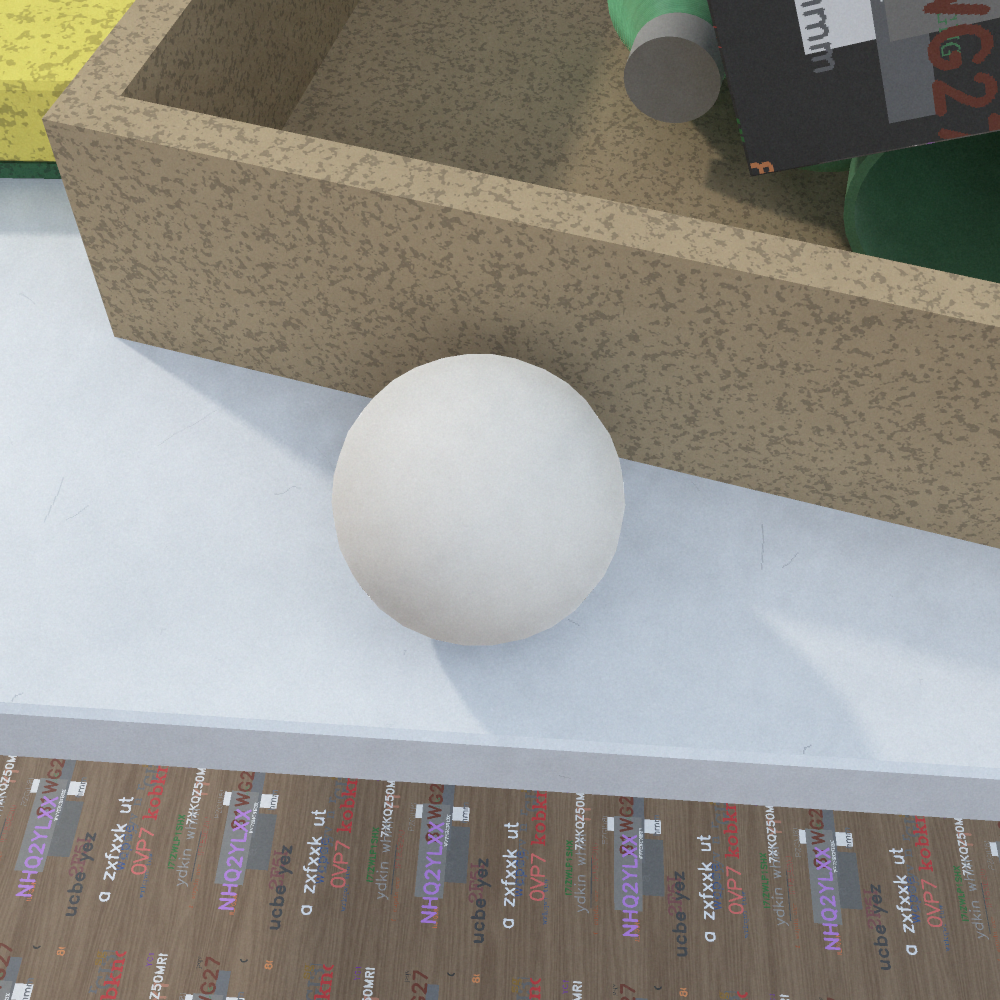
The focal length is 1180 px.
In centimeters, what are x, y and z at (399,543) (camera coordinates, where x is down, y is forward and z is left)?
(0.9, 24.3, 2.1)

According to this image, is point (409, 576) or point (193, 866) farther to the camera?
point (193, 866)

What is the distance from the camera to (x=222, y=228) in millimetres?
291

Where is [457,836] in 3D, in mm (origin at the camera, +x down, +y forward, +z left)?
(272, 953, 34)

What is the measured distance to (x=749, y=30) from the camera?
259mm

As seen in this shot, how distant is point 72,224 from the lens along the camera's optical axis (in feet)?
1.197

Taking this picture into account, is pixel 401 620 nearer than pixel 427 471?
No

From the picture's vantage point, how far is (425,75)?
410mm

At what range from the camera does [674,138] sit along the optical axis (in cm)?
39.5

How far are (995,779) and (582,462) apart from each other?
4.94 inches

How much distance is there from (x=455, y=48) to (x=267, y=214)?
0.169 m

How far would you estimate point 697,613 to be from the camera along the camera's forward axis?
0.967 ft

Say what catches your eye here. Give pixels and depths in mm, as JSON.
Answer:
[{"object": "ball", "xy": [478, 499], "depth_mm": 238}]

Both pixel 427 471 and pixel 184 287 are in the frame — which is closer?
pixel 427 471

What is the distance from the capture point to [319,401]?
32.9cm

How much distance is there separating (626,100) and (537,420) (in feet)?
0.671

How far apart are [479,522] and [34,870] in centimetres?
82.6

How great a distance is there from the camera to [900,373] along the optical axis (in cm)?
27.0
